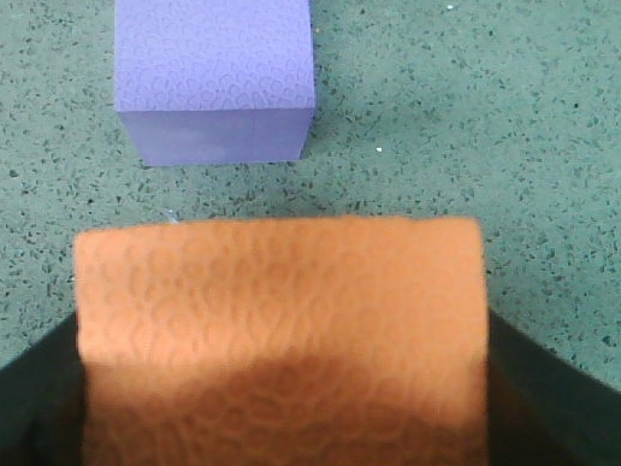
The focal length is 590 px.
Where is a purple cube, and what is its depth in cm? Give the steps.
Location: (214, 83)
Edge pixels: (116, 48), (312, 48)
Size in the image = 312 - 116 = 196 px
True size: about 5.9 cm
Distance = focal length * true size / size in the image = 590 * 5.9 / 196 = 17.8 cm
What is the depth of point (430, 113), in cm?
24.2
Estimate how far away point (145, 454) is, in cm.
8.1
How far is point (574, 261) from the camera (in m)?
0.230
